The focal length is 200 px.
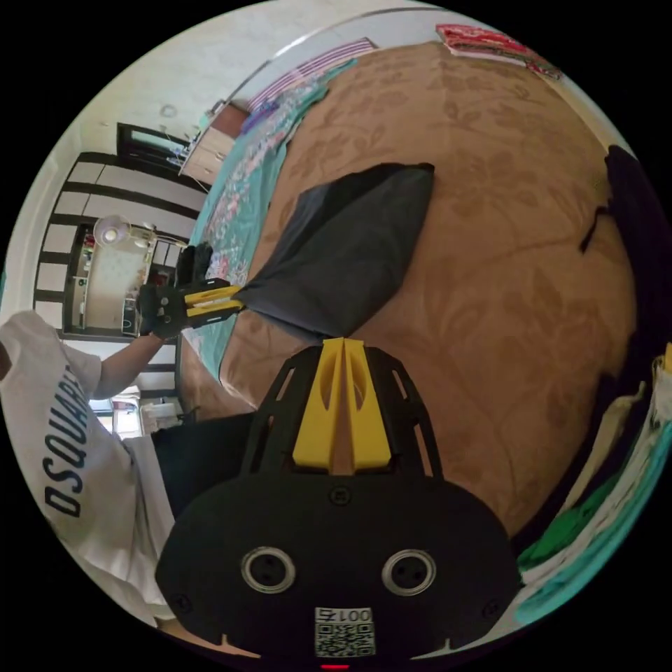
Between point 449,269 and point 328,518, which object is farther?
point 449,269

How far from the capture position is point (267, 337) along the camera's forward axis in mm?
451

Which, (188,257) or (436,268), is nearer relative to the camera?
(436,268)

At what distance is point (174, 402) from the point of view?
303.8 centimetres

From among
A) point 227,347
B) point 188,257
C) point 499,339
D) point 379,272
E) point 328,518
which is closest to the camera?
point 328,518

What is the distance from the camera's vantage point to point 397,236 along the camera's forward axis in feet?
0.89

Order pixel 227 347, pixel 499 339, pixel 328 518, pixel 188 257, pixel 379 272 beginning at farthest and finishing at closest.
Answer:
pixel 188 257 > pixel 227 347 > pixel 379 272 > pixel 499 339 > pixel 328 518

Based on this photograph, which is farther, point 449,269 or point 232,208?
point 232,208

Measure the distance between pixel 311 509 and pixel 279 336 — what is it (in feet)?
1.34

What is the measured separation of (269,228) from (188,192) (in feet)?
12.28

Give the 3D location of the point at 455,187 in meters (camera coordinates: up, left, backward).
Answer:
(0.257, -0.194, -0.228)

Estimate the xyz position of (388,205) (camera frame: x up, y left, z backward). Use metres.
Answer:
(0.232, -0.085, -0.278)

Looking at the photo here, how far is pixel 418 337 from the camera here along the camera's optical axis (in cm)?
26.2

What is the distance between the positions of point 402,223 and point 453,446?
340mm

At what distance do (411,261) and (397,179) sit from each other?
0.17 m

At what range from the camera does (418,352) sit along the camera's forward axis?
0.857 ft

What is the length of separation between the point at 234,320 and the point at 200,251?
0.61 m

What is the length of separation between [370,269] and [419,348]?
0.14 m

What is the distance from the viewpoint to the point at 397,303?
0.28 m

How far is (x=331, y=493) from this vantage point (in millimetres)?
46

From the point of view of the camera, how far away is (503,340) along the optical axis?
199 mm

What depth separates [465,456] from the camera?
21.1cm

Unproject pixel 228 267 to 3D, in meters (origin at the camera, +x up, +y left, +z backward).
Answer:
(0.280, 0.403, -0.630)
